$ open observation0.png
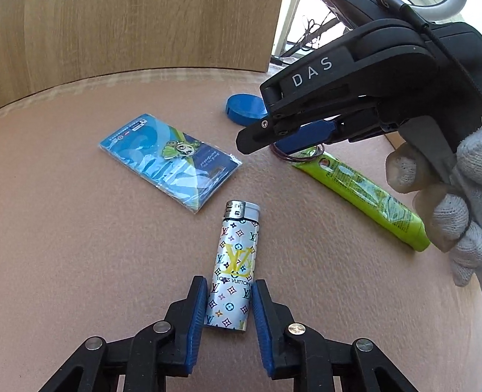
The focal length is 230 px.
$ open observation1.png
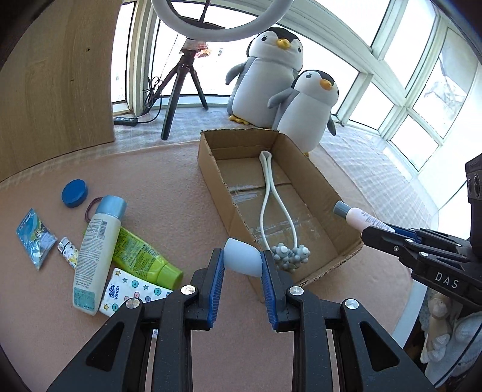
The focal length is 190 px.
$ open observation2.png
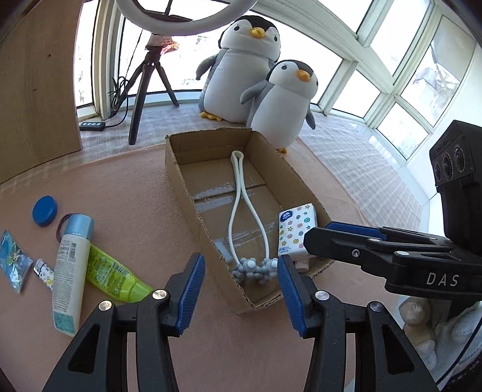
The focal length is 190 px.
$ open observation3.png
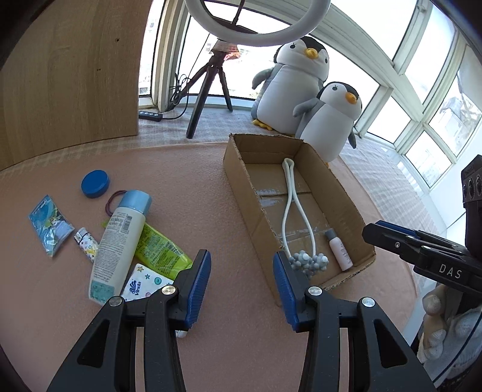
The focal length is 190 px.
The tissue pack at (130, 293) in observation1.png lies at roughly fourteen centimetres from the camera.
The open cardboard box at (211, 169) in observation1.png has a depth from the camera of twenty-five centimetres.
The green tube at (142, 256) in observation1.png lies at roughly eighteen centimetres from the camera.
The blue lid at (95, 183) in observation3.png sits twenty-one centimetres from the camera.
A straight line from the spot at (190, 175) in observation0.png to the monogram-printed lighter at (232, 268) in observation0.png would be seven centimetres long.
